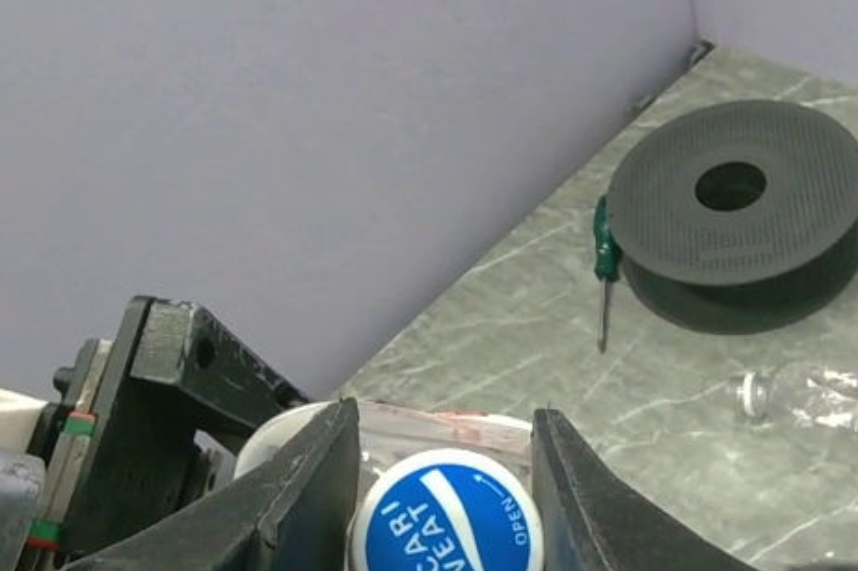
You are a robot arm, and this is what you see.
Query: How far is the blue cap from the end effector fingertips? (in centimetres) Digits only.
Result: 3.2
